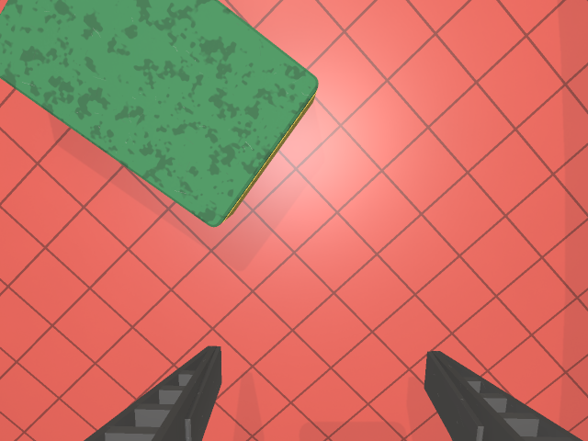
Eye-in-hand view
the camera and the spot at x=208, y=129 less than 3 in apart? no
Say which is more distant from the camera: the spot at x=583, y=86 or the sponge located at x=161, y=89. the spot at x=583, y=86
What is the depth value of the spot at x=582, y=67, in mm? approx. 145 mm
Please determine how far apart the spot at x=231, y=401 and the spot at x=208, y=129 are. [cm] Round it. approx. 13 cm
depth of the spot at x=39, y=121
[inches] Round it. approx. 6 in
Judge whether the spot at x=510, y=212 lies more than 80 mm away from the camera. yes
